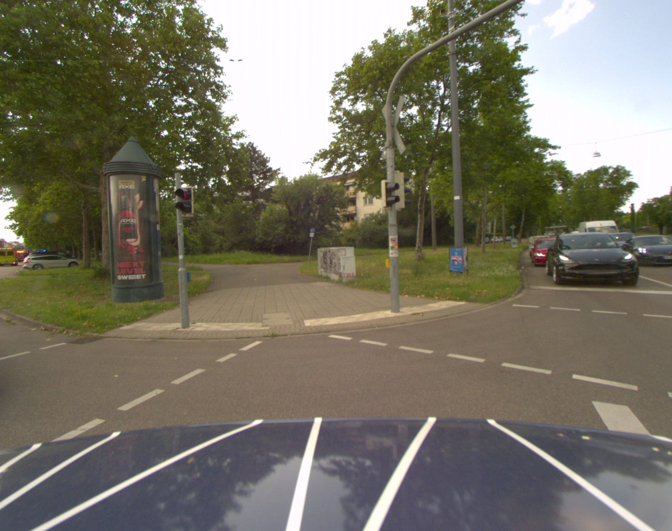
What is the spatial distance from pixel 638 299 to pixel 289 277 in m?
13.3

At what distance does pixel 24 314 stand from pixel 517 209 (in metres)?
64.0

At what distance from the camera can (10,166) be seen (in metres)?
16.8

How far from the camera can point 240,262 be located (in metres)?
28.1

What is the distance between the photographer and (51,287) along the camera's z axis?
46.3 ft

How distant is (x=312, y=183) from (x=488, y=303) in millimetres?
26031

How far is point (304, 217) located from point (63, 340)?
85.2 feet

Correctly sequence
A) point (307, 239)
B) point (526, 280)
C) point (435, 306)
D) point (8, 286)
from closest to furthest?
point (435, 306), point (526, 280), point (8, 286), point (307, 239)

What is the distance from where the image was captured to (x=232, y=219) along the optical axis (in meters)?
37.7

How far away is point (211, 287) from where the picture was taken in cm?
1526

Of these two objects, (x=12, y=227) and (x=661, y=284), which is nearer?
(x=661, y=284)

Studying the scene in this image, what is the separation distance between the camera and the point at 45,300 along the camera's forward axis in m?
11.2

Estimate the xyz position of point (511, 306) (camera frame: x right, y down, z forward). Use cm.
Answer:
(424, 99, 854)

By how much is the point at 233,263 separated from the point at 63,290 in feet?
49.9

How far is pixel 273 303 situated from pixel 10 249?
215 ft

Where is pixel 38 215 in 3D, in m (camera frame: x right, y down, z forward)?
(-26.66, -4.45, 28.51)

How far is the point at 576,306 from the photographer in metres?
8.37

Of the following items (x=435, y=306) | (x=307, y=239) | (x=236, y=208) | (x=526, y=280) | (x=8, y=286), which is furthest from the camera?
(x=236, y=208)

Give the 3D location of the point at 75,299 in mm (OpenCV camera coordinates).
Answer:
(-9087, 1181, 11267)

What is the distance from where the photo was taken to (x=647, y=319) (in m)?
6.78

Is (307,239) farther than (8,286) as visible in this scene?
Yes

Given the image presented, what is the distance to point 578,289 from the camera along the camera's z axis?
10724mm

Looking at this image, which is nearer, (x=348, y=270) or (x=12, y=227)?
(x=348, y=270)
